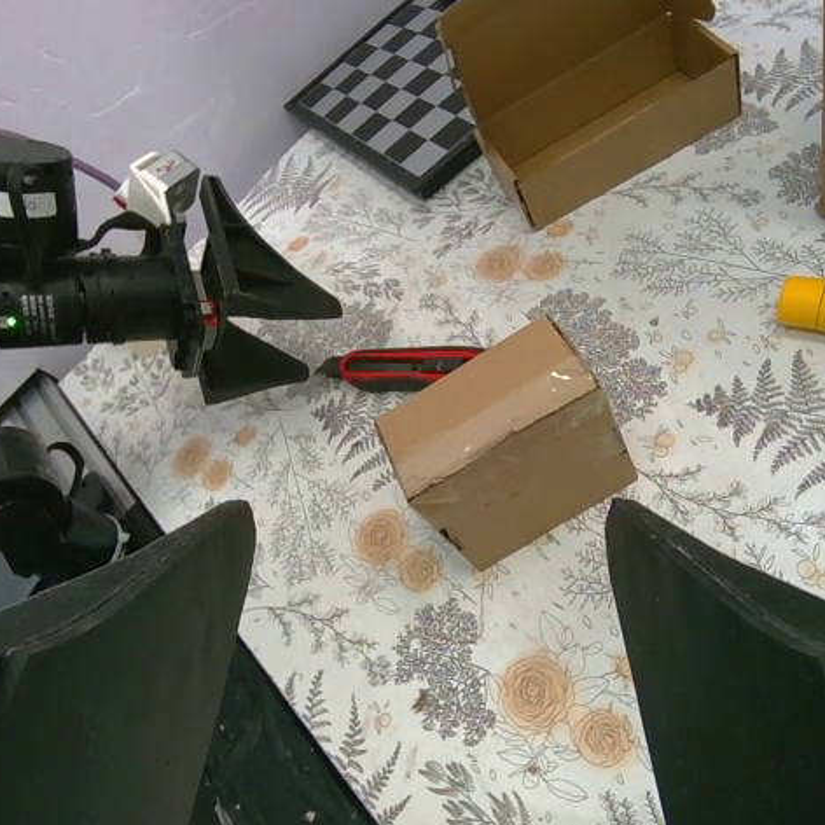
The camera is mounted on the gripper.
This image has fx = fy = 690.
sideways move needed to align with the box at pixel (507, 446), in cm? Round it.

Measured sideways from the fingers, the position of the box at pixel (507, 446) is 4 cm to the right.

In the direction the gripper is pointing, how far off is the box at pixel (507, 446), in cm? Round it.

Projected onto the approach axis, the distance from the fingertips to the box at pixel (507, 446) comes to 13 cm.

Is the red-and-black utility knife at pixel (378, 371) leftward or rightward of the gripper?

With respect to the fingers, the red-and-black utility knife at pixel (378, 371) is located on the left.

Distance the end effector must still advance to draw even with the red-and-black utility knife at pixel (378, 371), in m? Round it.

Along the tool axis, the red-and-black utility knife at pixel (378, 371) sits beyond the tool tip by 0.28 m.

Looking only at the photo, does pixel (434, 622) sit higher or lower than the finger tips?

In the photo, pixel (434, 622) appears lower than the finger tips.

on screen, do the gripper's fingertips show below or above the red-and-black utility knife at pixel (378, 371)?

In the camera image, the gripper's fingertips are below the red-and-black utility knife at pixel (378, 371).

